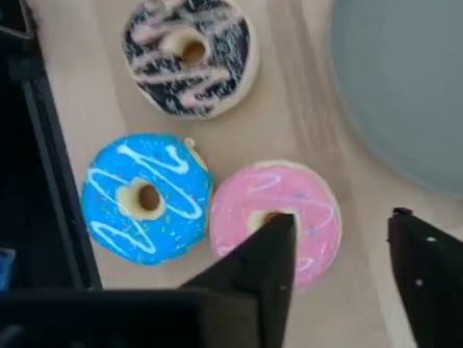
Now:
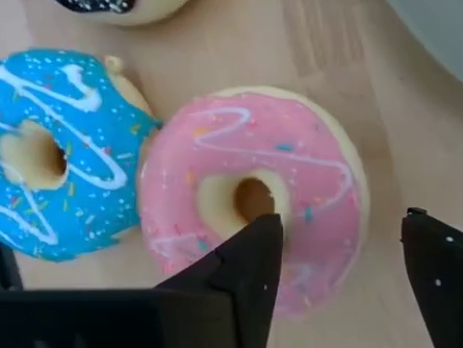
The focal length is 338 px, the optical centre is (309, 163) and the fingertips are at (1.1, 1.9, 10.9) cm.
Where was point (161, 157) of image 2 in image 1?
[227, 201]
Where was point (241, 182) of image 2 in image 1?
[273, 215]
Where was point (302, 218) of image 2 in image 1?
[307, 233]
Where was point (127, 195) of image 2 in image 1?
[201, 222]
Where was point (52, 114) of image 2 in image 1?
[158, 174]
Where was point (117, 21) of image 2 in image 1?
[196, 120]
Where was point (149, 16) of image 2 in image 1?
[212, 116]
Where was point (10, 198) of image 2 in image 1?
[125, 225]
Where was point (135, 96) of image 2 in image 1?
[202, 163]
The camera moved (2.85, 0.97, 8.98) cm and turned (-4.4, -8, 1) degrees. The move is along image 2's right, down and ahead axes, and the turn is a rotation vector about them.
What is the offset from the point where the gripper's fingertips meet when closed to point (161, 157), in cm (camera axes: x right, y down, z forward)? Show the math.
In image 1: (227, 201)
Lens distortion: small
Without the rotation = (227, 201) rotated by (4.4, 8, -1) degrees = (276, 175)
Parallax in x = 276 - 161 = 115 px
Pixels from centre = 276 - 309 = -33 px
Depth = (focal length * move right - pixels from centre * move ahead) / parallax = (338 * 2.85 - (-33) * 8.98) / 115 = (963.3 - (-296.34)) / 115 = 1259.64 / 115 = 11.0 cm
Right of the camera = (x - centre x) * depth / focal length = (161 - 309) * 11.0 / 338 = -4.8 cm
Down from the camera = (y - centre y) * depth / focal length = (157 - 163) * 11.0 / 338 = -0.2 cm
Offset = (right, down, depth) - fingertips = (-4.8, -0.2, 11.0) - (1.1, 1.9, 10.9) = (-5.9, -2.1, 0.1) cm
Would the fingertips close on that exact spot? no
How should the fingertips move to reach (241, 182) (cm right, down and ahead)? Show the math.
In image 1: (273, 215)
Lens distortion: small
Without the rotation = (273, 215) rotated by (4.4, 8, -1) degrees = (321, 189)
Parallax in x = 321 - 241 = 80 px
Pixels from centre = 321 - 309 = 12 px
Depth = (focal length * move right - pixels from centre * move ahead) / parallax = (338 * 2.85 - 12 * 8.98) / 80 = (963.3 - 107.76) / 80 = 855.54 / 80 = 10.7 cm
Right of the camera = (x - centre x) * depth / focal length = (241 - 309) * 10.7 / 338 = -2.2 cm
Down from the camera = (y - centre y) * depth / focal length = (182 - 163) * 10.7 / 338 = 0.6 cm
Offset = (right, down, depth) - fingertips = (-2.2, 0.6, 10.7) - (1.1, 1.9, 10.9) = (-3.3, -1.3, -0.2) cm
Would the fingertips close on that exact spot? maybe
